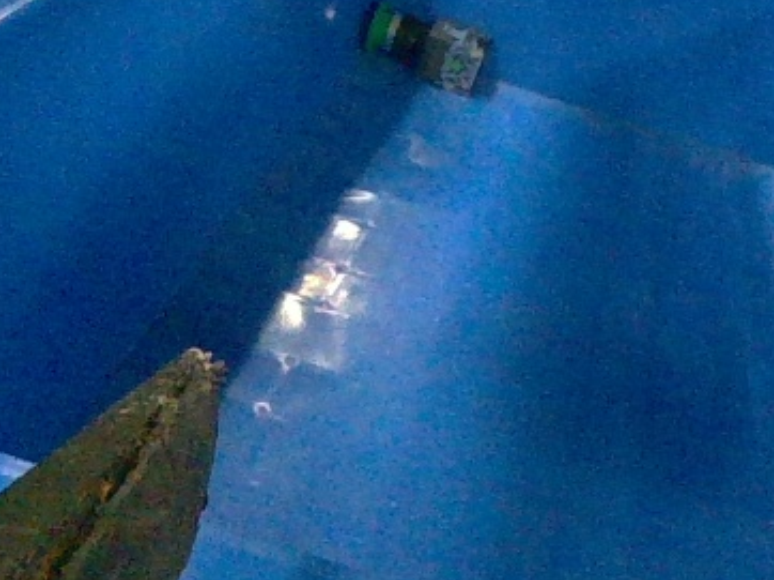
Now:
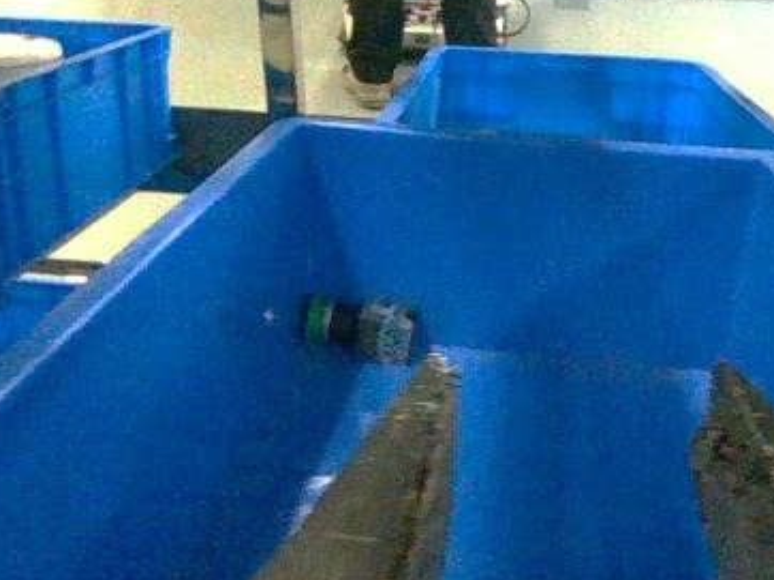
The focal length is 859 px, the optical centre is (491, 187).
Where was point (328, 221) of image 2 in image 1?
out of view
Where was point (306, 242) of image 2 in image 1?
out of view
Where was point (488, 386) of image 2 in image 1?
[550, 136]
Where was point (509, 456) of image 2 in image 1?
[562, 213]
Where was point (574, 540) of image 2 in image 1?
[615, 311]
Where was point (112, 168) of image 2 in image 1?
out of view
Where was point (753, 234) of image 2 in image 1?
out of view
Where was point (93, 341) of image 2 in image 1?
out of view
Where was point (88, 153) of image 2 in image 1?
out of view
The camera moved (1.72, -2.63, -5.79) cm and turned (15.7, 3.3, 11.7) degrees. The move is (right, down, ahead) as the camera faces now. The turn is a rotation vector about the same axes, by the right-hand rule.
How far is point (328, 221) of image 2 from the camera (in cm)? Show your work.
Match in image 1: out of view, so can't triangulate
Depth by eye ≈ 62.4 cm
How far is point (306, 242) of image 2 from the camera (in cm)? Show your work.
Match in image 1: out of view, so can't triangulate
Depth by eye ≈ 61.4 cm
